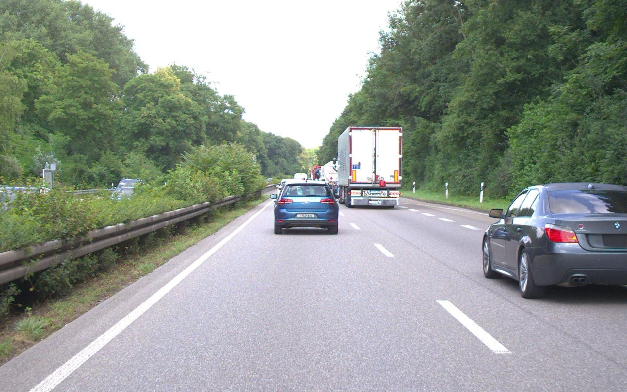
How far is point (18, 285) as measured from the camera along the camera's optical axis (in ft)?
36.7

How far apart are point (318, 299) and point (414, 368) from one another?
5052 millimetres

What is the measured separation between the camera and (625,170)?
3924cm

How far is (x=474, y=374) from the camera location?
8658 millimetres

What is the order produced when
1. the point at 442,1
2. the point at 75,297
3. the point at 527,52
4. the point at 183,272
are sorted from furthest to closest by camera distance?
1. the point at 442,1
2. the point at 527,52
3. the point at 183,272
4. the point at 75,297

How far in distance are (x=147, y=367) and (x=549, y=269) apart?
602 centimetres

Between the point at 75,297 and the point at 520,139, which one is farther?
the point at 520,139

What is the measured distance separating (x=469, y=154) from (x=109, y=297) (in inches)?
2556

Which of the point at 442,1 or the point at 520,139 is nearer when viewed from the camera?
the point at 520,139

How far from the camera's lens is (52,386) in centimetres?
806

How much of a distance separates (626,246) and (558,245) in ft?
2.37

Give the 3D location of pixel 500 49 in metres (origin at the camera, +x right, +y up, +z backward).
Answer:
(10.61, 7.94, -62.87)

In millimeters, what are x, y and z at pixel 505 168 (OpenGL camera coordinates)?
(10609, 1292, -61209)

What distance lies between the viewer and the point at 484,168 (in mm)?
71116

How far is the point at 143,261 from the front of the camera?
18556mm

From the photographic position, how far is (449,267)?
741 inches

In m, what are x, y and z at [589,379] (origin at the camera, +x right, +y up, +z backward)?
(2.08, -1.40, -8.37)

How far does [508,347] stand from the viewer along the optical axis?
10.0 meters

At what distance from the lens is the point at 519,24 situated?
63304 mm

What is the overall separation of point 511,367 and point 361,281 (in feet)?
23.7

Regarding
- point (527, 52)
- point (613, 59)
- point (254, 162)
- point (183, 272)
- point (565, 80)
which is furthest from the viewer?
point (527, 52)

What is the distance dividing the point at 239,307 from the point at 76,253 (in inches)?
94.5

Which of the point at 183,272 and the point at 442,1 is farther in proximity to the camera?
the point at 442,1
